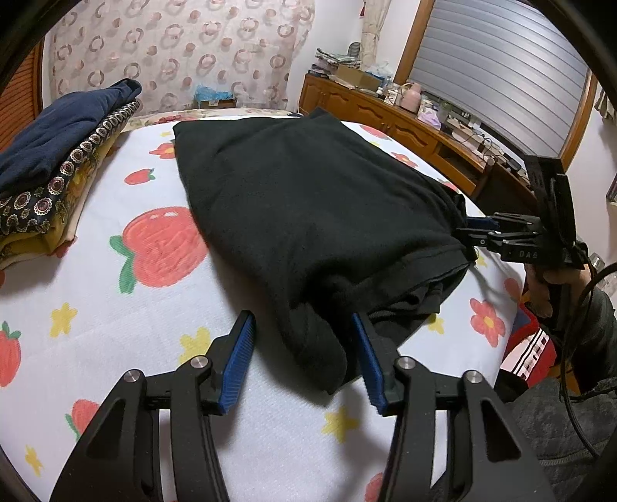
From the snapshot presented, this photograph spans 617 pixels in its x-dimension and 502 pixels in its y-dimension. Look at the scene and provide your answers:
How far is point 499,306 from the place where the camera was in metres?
0.188

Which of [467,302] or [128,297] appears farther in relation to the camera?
[467,302]

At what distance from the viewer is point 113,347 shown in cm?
9.3

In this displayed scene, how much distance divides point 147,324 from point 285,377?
0.082 metres

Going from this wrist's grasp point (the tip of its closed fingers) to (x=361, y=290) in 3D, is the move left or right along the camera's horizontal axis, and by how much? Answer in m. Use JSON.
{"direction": "right", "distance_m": 0.033}

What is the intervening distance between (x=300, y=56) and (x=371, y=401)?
255.0cm

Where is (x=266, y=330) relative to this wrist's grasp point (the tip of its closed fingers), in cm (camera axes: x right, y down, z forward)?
(-2.0, 0.4, -0.3)

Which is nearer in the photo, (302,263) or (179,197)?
(302,263)

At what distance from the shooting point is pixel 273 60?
5.174 feet

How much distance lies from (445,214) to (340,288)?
0.198 m

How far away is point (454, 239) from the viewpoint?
203 mm

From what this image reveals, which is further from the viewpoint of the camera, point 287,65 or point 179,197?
point 287,65

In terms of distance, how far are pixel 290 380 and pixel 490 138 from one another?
1.959 meters

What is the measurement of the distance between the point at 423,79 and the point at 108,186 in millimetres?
2232

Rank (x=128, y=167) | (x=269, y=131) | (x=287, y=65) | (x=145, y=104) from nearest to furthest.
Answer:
(x=128, y=167), (x=269, y=131), (x=145, y=104), (x=287, y=65)

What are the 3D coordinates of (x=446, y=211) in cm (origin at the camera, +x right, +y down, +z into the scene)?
(16.9, -5.7, 24.0)

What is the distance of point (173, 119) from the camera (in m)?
0.964

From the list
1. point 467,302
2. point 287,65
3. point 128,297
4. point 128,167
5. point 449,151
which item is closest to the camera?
point 128,297

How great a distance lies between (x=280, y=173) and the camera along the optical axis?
20.3 cm

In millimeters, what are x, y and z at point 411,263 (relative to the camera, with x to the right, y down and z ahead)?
(76, 2, 154)

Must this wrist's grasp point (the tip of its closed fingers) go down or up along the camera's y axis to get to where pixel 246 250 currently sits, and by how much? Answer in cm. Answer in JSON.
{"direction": "up", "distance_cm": 4.1}

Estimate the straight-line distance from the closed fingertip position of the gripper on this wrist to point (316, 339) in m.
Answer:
0.024

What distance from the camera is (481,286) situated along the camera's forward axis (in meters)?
0.202

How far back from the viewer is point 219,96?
1.547 meters

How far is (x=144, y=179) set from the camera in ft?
0.658

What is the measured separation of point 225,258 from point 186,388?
0.307ft

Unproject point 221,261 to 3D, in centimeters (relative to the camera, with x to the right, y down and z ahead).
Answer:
(-5.4, 0.1, 15.2)
